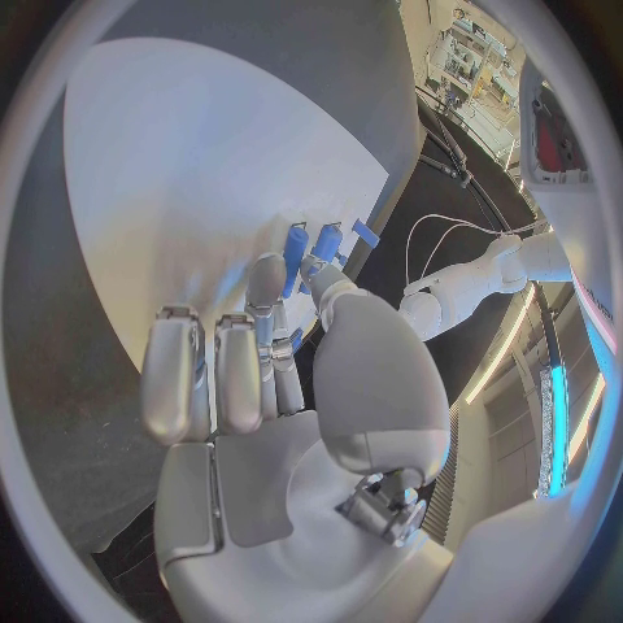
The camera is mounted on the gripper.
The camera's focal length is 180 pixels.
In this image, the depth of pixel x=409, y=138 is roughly 250mm.
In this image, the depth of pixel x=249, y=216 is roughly 92mm.
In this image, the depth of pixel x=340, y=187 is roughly 156mm.
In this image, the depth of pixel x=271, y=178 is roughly 87mm.
